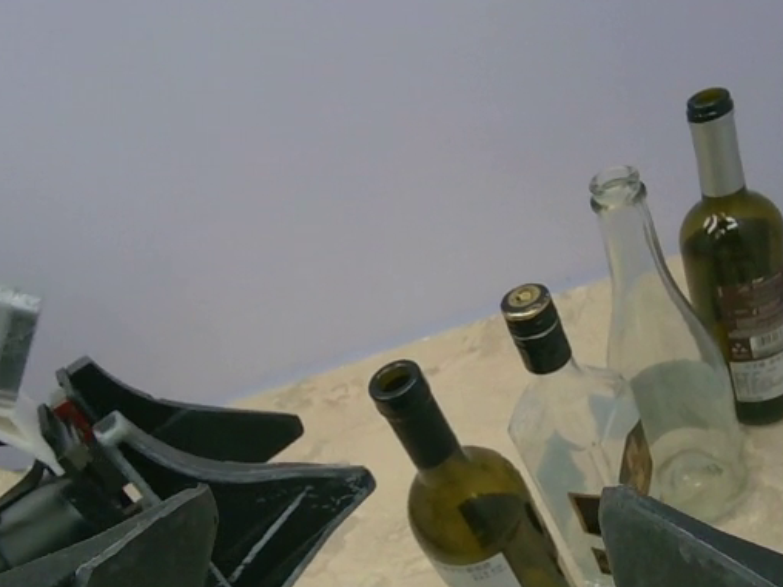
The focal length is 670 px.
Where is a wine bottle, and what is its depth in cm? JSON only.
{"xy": [475, 523], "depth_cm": 37.3}
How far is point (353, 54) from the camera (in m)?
0.681
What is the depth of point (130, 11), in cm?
66.0
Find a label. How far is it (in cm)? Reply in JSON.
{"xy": [484, 586], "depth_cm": 39.2}
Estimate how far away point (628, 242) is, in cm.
40.3
